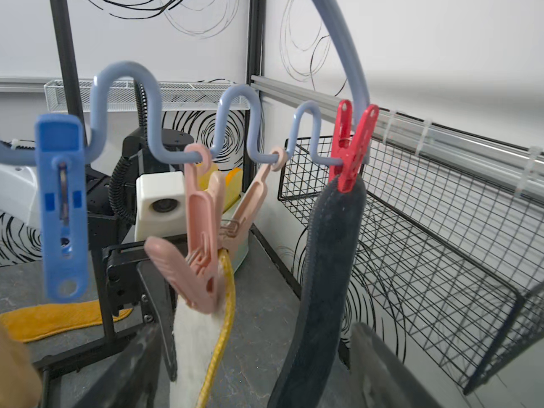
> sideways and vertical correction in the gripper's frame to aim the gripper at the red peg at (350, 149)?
Move the gripper 34 mm to the right and 48 mm up.
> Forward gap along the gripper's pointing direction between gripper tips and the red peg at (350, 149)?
36 mm forward.
